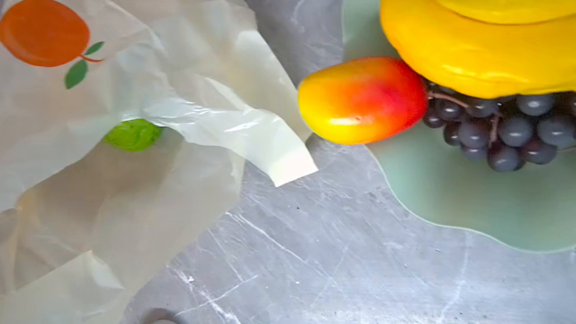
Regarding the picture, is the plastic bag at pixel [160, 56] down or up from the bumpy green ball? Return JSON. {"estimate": "up"}
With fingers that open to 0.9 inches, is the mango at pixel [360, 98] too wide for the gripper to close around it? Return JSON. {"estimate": true}
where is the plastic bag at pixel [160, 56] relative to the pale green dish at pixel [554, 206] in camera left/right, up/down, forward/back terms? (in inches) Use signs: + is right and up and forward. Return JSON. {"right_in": -10.5, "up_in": 4.0, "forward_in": 2.3}
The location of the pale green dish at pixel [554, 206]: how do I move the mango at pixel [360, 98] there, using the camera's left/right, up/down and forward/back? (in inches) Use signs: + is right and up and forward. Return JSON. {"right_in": 4.7, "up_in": -2.4, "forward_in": 0.3}
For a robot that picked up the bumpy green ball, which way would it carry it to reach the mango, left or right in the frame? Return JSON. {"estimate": "right"}
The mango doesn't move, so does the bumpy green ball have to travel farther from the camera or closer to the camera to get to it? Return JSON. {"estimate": "closer"}
